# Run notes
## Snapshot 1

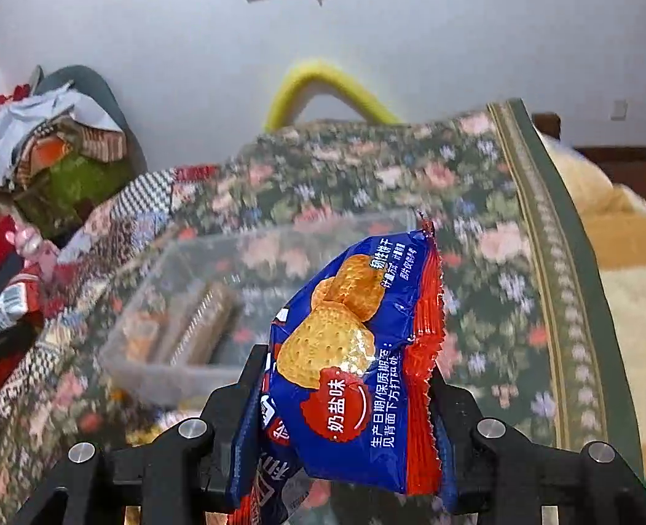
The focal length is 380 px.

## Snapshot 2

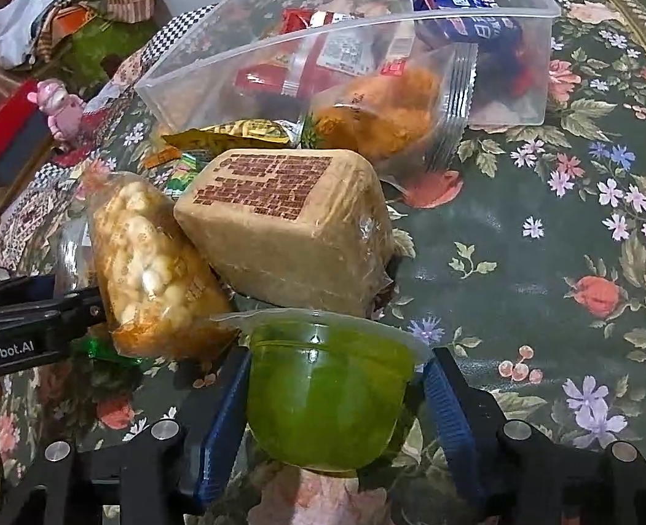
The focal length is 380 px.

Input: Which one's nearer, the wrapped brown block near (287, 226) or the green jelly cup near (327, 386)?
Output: The green jelly cup is nearer.
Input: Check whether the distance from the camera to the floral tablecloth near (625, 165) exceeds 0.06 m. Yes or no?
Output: yes
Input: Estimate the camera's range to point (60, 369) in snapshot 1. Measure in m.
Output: The camera is 0.429 m from point (60, 369) in snapshot 1.
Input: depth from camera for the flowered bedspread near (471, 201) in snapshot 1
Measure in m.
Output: Roughly 0.400 m.
